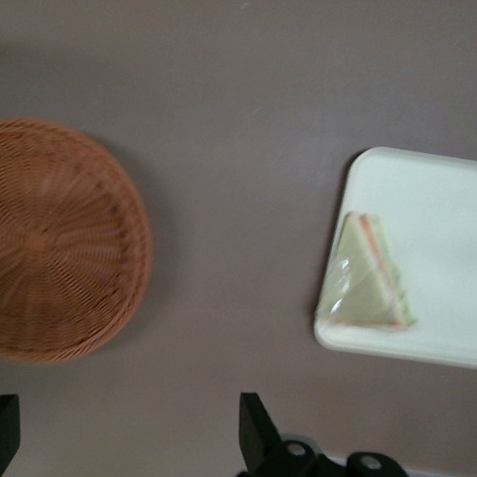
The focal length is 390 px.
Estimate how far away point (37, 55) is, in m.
0.467
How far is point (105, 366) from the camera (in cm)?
53.3
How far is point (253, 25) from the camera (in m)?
0.459
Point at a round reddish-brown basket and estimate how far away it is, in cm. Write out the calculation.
Pixel: (28, 233)
Edges: (28, 119), (28, 360)
Size in pixels = 360 - 119 = 241 px
Physical size ≈ 28.9 cm
Distance = focal length * physical size / size in pixels = 390 * 28.9 / 241 = 46.8 cm
